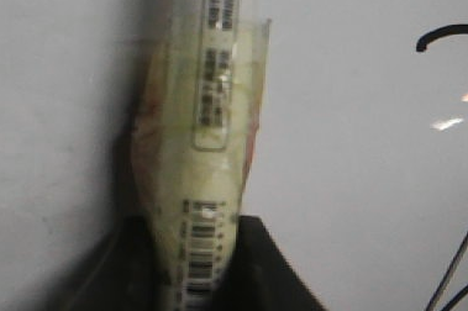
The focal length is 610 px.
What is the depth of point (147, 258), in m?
0.095
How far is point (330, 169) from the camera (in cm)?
13.9
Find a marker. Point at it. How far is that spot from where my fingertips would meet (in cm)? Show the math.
Where the fingertips would meet: pixel (191, 261), depth ≈ 11.6 cm
Marker: pixel (196, 122), depth ≈ 9.3 cm
Ahead = object depth - fingertip depth = 9.3 - 11.6 = -2.3 cm
Right of the fingertips ≈ 0.1 cm
Down from the fingertips ≈ -2.8 cm
Distance = √(ahead² + right² + down²) = √((-2.3)² + 0.1² + (-2.8)²) = 3.6 cm
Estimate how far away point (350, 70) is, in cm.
13.7
